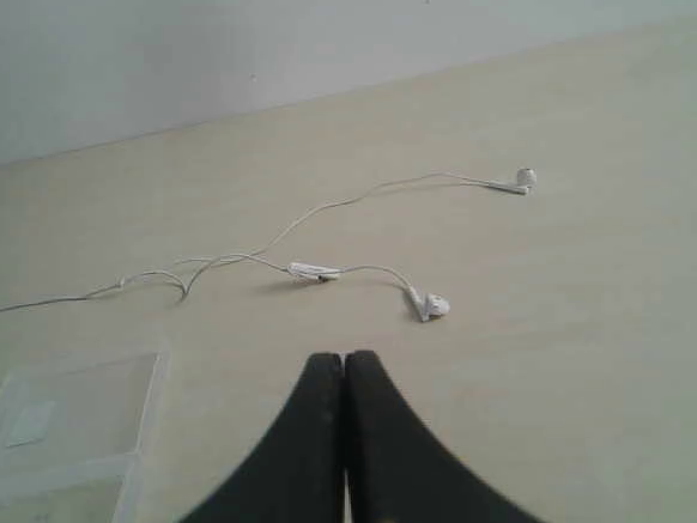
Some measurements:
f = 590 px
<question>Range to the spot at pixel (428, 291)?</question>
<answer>39.6 cm.</answer>
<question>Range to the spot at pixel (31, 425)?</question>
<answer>37.7 cm.</answer>
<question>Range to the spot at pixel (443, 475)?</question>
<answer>7.6 cm.</answer>
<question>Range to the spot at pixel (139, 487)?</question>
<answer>32.2 cm.</answer>
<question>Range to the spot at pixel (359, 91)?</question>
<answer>69.1 cm.</answer>
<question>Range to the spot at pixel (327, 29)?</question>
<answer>65.9 cm.</answer>
